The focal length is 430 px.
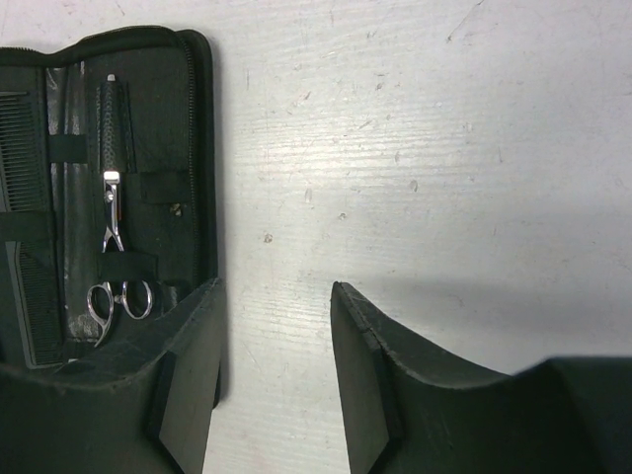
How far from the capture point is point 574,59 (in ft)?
0.604

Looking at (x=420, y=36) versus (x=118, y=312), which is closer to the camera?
(x=420, y=36)

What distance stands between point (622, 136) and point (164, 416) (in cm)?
20.0

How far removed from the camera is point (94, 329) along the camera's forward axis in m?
0.264

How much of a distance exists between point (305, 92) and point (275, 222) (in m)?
0.070

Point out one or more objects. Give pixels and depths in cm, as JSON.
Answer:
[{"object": "case", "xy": [185, 108], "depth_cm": 22.9}]

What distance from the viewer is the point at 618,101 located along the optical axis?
0.594ft

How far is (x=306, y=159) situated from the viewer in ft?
0.732

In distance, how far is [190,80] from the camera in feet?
0.722

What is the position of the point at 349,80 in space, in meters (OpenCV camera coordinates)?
(0.016, -0.077, 0.213)

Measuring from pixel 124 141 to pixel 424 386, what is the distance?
241mm

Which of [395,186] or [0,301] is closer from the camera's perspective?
[395,186]

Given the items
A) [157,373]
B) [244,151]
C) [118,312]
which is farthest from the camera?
[118,312]

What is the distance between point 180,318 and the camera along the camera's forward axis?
0.337 feet

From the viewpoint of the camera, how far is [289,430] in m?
0.240

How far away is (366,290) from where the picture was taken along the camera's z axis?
0.721ft

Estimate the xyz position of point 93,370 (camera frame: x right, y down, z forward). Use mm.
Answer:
(-37, 22, 68)

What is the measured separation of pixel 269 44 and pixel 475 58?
4.02 inches
